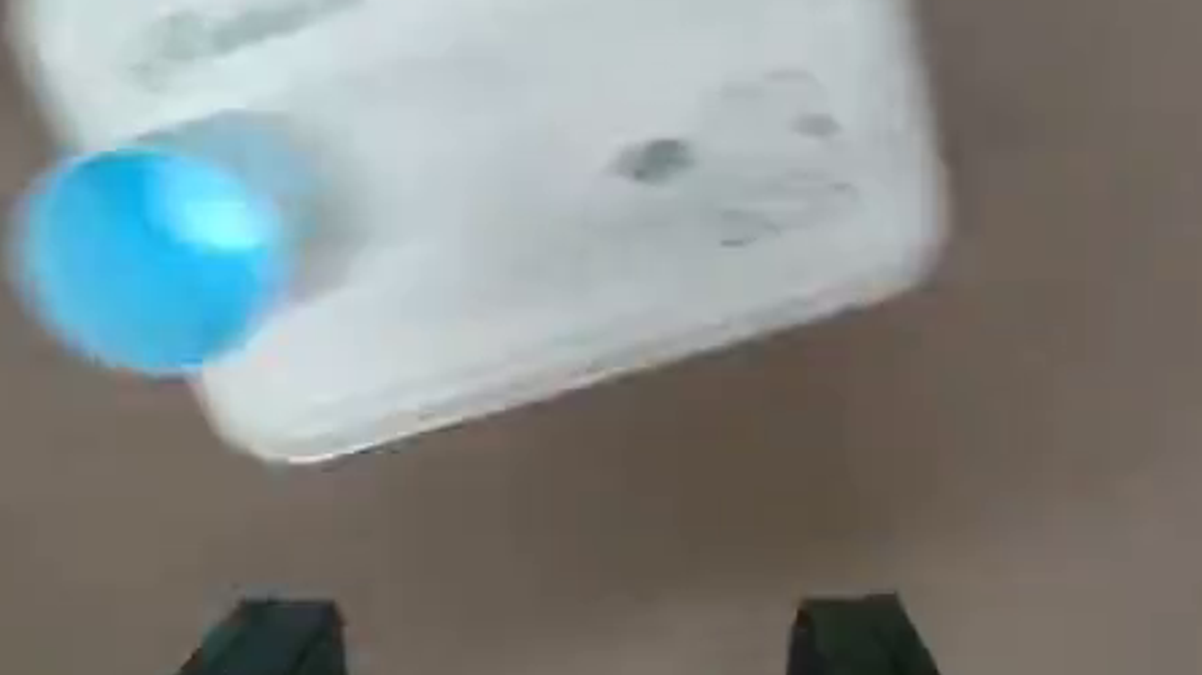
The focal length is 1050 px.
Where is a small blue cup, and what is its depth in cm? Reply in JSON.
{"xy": [149, 247], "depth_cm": 35.6}
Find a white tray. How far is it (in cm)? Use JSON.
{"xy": [584, 14], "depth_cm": 38.7}
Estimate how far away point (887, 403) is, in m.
0.46
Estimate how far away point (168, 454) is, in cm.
44.5
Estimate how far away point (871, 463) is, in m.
0.47
